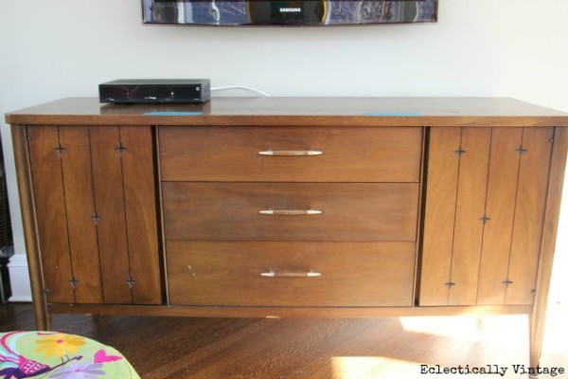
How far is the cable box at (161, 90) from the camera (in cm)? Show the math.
Edges: (98, 90), (211, 90)
Physical span ≈ 34.1 cm
Span in pixels = 211 - 98 = 113 px
Focal length ≈ 510 px
Depth = focal length * physical span / span in pixels = 510 * 34.1 / 113 = 153.9 cm
